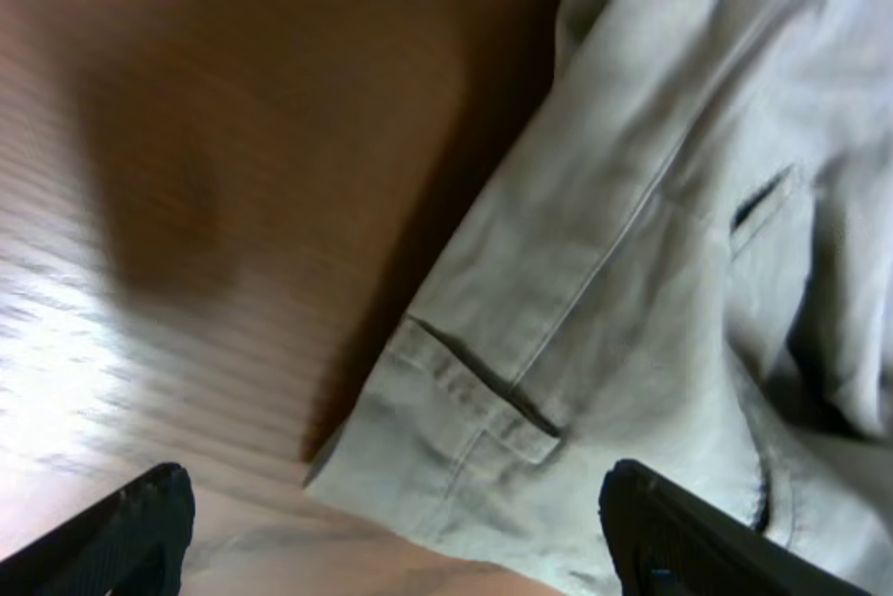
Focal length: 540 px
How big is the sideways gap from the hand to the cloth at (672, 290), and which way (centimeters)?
For the cloth at (672, 290): 9.6 cm to the right.
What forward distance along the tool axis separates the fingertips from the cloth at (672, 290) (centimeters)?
I'd say 9.9 cm.
